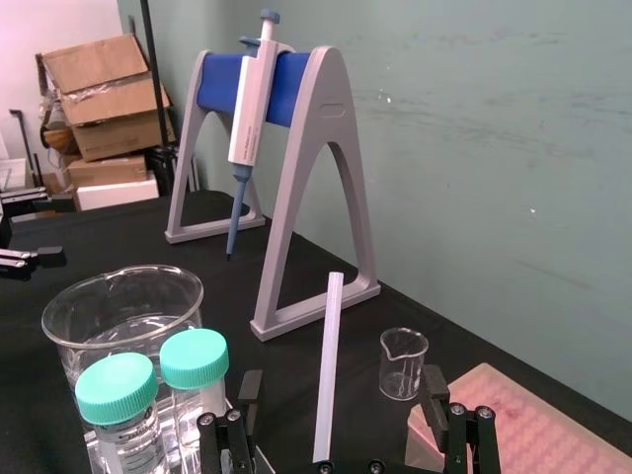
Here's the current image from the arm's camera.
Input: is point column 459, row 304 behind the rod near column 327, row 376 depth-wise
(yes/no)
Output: Yes
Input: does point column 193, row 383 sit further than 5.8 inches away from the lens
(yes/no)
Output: Yes
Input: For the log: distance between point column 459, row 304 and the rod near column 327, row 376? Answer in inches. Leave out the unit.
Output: 24.9
